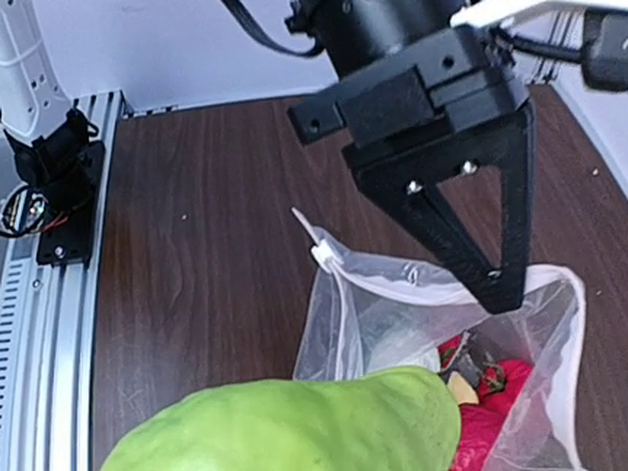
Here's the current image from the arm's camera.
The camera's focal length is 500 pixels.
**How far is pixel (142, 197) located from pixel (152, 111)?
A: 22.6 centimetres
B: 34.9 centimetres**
A: 22.6 centimetres

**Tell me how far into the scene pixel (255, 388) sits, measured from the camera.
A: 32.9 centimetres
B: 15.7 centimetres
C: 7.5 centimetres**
C: 7.5 centimetres

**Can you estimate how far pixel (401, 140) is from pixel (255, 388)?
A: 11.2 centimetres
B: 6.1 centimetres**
A: 11.2 centimetres

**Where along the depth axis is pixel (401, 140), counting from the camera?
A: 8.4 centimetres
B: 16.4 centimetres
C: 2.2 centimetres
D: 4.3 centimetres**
B: 16.4 centimetres

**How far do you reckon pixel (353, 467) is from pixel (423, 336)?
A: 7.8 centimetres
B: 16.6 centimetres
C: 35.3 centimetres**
B: 16.6 centimetres

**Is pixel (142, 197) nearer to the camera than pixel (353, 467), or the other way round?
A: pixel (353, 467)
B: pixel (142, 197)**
A: pixel (353, 467)

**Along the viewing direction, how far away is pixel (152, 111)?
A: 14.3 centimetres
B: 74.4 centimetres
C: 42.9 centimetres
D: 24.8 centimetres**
B: 74.4 centimetres

